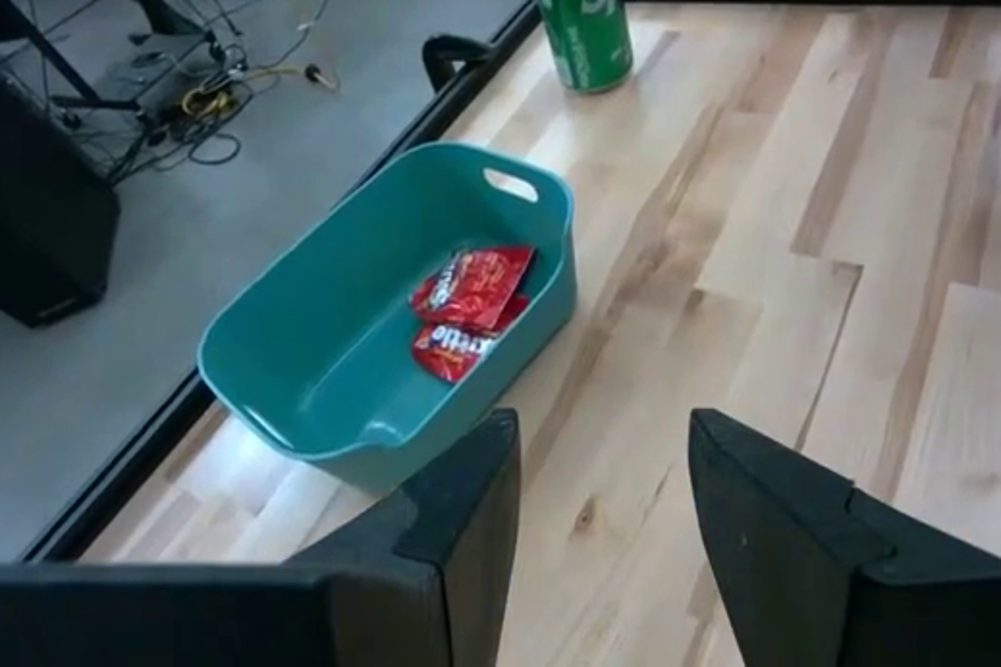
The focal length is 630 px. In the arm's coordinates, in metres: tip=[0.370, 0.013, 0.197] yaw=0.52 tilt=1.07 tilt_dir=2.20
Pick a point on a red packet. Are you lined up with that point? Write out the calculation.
Red packet: at (459, 299)
Where the gripper would land if it went straight down: below the image
Offset right in the image ≈ -0.105 m
Offset up in the image ≈ 0.211 m
Image right, in the arm's axes = (cos(yaw), sin(yaw)) = (cos(0.52), sin(0.52)) = (0.868, 0.497)
Image up, in the arm's axes = (-sin(yaw), cos(yaw)) = (-0.497, 0.868)
Move = offset right × image right + offset up × image up = -0.105 × (0.868, 0.497) + 0.211 × (-0.497, 0.868) = (-0.196, 0.131) m
Goal = tip + move = (0.370, 0.013) + (-0.196, 0.131) = (0.174, 0.144) m
Length of the move = √((-0.196)² + 0.131²) = 0.236 m
Lined up (within 0.02 m)? 0.236 ≥ 0.02, so no
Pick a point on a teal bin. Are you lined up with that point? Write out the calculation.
Teal bin: at (309, 369)
Where the gripper would land if it went straight down: below the image
Offset right in the image ≈ -0.210 m
Offset up in the image ≈ 0.186 m
Image right, in the arm's axes = (cos(yaw), sin(yaw)) = (cos(0.52), sin(0.52)) = (0.868, 0.497)
Image up, in the arm's axes = (-sin(yaw), cos(yaw)) = (-0.497, 0.868)
Move = offset right × image right + offset up × image up = -0.210 × (0.868, 0.497) + 0.186 × (-0.497, 0.868) = (-0.275, 0.057) m
Goal = tip + move = (0.370, 0.013) + (-0.275, 0.057) = (0.095, 0.070) m
Length of the move = √((-0.275)² + 0.057²) = 0.281 m
Lined up (within 0.02 m)? 0.281 ≥ 0.02, so no
